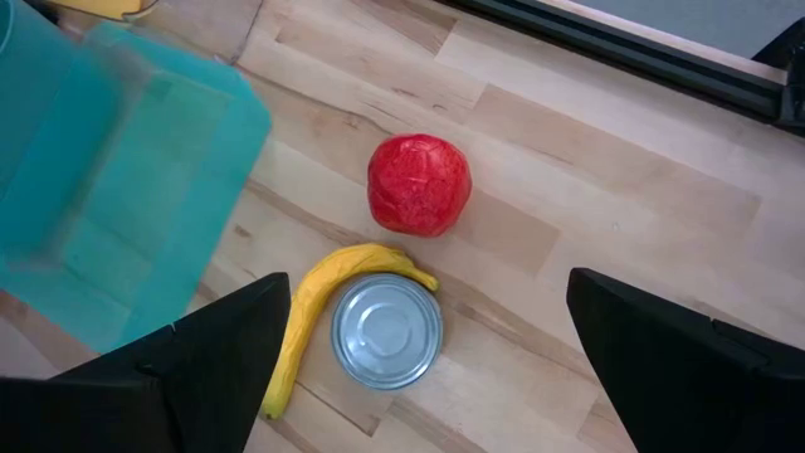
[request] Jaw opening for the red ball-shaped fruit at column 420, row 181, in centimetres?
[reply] Best guess: 7.2 centimetres.
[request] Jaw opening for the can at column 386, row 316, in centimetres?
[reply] Best guess: 8.5 centimetres.
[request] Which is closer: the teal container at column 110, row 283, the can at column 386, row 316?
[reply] The can, I think.
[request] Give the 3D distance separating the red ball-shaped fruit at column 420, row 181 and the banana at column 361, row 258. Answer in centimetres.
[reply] My estimate is 8.5 centimetres.
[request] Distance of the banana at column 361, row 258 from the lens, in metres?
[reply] About 0.323 metres from the camera.
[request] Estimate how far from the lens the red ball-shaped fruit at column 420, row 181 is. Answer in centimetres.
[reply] Roughly 27.6 centimetres from the viewpoint.
